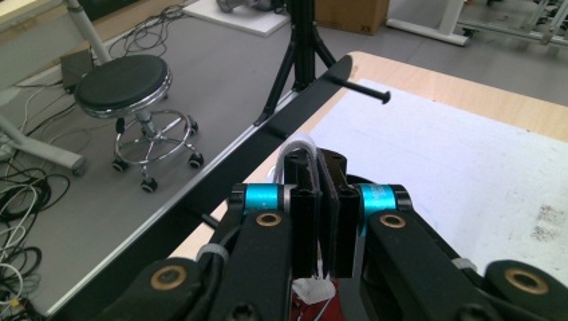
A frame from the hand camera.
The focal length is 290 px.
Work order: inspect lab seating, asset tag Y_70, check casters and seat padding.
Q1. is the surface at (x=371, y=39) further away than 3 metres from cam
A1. no

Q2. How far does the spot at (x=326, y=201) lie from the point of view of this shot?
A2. 0.08 metres

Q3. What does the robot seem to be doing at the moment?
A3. Gripping a small item by its loop

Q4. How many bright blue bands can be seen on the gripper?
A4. Two

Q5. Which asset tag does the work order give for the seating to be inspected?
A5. Y_70

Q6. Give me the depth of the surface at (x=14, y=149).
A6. 1.40 metres

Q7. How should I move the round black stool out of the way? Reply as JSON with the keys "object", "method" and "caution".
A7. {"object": "round black stool", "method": "roll it gently on its casters", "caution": "keep the wheels clear of the cables on the floor"}

